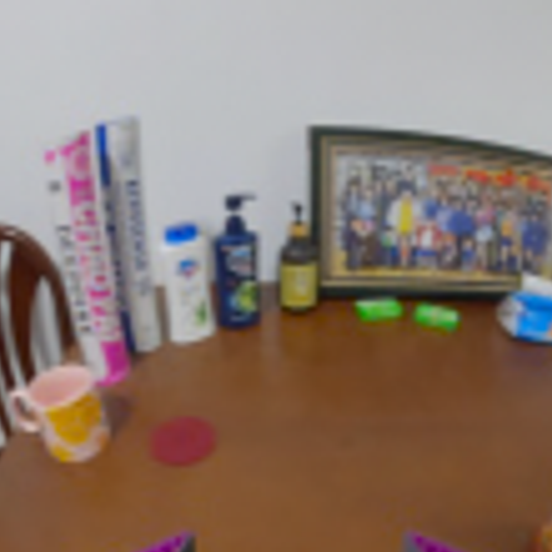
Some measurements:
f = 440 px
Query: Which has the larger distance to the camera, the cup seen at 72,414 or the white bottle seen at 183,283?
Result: the white bottle
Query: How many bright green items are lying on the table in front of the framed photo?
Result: Two
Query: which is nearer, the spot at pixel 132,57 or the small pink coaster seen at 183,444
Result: the small pink coaster seen at 183,444
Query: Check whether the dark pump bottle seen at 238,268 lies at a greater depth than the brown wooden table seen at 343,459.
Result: yes
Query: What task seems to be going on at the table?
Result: The gripper seems to be getting ready to handle items on the table, perhaps placing the mug on the round red coaster.
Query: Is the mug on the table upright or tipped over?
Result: Upright
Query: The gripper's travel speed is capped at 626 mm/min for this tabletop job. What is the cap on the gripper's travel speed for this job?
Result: The gripper's travel speed is capped at 626 mm/min.
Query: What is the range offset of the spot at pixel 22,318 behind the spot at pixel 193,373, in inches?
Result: about 7.6 inches
